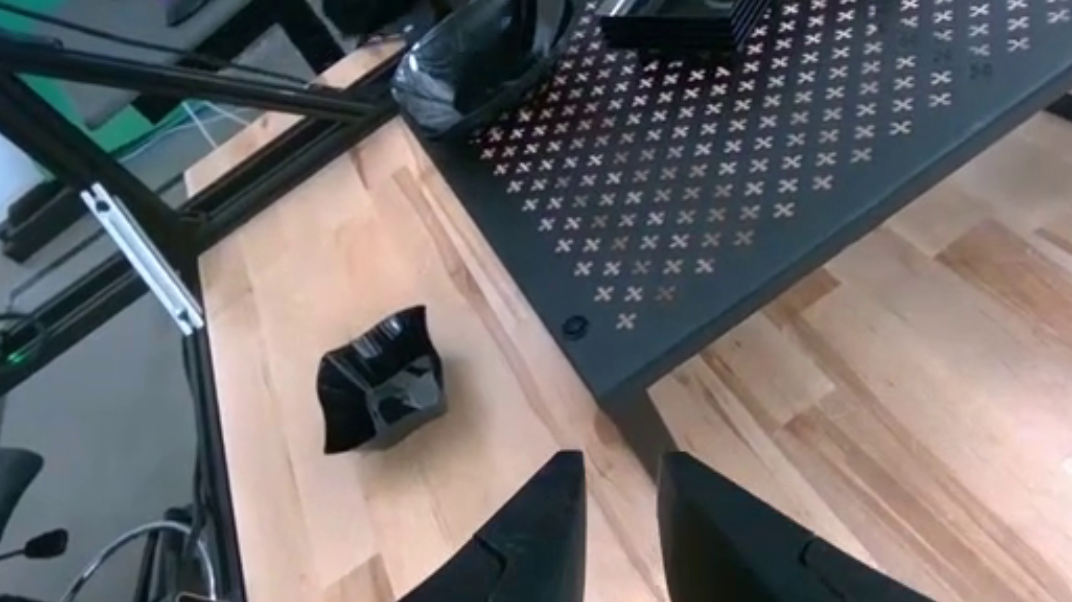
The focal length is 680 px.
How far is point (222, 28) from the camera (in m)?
0.870
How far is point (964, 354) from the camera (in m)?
0.332
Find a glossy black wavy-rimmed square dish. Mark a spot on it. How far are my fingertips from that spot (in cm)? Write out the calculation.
Where the fingertips would meet: at (630, 477), depth ≈ 10.9 cm
Glossy black wavy-rimmed square dish: at (381, 373), depth ≈ 44.4 cm
Ahead = object depth − fingertip depth = 44.4 − 10.9 = 33.5 cm
Right of the fingertips ≈ -13.0 cm
Down from the fingertips ≈ -1.1 cm
Total distance = √(ahead² + right² + down²) = √(33.5² + (-13.0)² + (-1.1)²) = 36.0 cm
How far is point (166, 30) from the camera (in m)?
0.884
